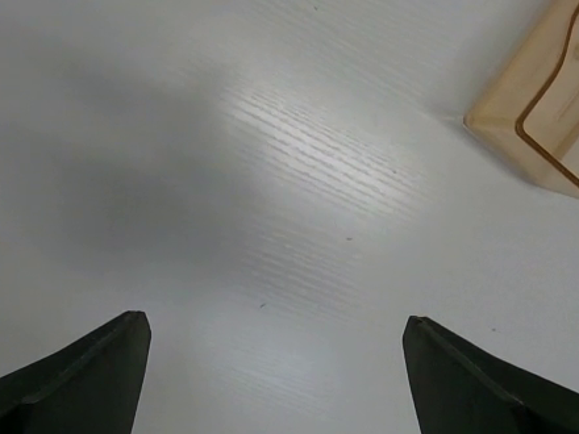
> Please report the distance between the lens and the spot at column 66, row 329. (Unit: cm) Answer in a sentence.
The camera is separated from the spot at column 66, row 329 by 30.2cm.
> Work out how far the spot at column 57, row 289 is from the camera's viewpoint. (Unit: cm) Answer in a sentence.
The camera is separated from the spot at column 57, row 289 by 29.7cm.
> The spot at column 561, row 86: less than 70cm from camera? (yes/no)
Yes
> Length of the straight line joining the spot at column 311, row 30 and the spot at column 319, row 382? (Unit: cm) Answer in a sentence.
The segment joining the spot at column 311, row 30 and the spot at column 319, row 382 has a length of 21.6cm.
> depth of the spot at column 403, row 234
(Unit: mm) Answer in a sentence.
The estimated depth of the spot at column 403, row 234 from the camera is 324mm.
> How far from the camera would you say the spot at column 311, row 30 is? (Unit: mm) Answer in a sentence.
The spot at column 311, row 30 has a depth from the camera of 291mm.
